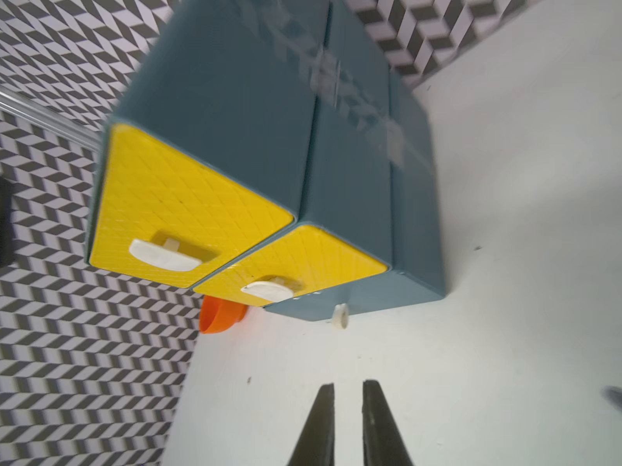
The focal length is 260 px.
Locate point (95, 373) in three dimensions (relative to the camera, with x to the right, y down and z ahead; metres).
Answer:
(-0.455, 0.279, 0.570)

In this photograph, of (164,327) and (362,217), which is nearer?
(362,217)

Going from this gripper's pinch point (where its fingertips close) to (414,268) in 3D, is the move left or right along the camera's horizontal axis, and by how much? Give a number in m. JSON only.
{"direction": "right", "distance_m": 0.063}

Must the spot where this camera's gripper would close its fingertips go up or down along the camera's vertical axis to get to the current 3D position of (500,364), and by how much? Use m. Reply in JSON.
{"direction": "down", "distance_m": 0.028}

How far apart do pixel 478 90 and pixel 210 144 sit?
280 mm

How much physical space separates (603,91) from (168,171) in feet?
0.933

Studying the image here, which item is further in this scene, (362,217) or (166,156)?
(362,217)

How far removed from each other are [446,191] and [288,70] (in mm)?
175

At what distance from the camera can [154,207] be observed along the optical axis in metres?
0.127

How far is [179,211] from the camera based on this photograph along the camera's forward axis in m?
0.129

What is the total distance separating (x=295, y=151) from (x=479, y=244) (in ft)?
0.538

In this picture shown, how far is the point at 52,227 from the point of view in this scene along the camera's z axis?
0.574m

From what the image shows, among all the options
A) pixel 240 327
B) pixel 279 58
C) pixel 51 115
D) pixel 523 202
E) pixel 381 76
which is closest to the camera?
pixel 279 58

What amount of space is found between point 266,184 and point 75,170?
0.718 meters

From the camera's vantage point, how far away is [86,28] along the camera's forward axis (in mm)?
405

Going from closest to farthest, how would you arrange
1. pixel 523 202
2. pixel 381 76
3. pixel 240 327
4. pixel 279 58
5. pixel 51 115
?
pixel 279 58 < pixel 523 202 < pixel 381 76 < pixel 240 327 < pixel 51 115

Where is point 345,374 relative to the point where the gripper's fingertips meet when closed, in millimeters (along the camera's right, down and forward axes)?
(24, 78, 163)

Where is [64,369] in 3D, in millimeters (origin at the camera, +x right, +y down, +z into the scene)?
(-494, 256, 545)

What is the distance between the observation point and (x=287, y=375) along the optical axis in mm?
324

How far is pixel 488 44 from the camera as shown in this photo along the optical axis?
27.5 cm

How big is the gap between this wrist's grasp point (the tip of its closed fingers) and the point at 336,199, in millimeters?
88

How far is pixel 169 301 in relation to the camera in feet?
2.266

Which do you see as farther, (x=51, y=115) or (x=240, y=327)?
(x=51, y=115)

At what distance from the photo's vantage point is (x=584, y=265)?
0.496ft

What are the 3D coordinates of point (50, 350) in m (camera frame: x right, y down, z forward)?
(-0.515, 0.218, 0.539)

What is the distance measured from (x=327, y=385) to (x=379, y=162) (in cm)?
14.7

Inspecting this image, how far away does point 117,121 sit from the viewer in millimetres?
90
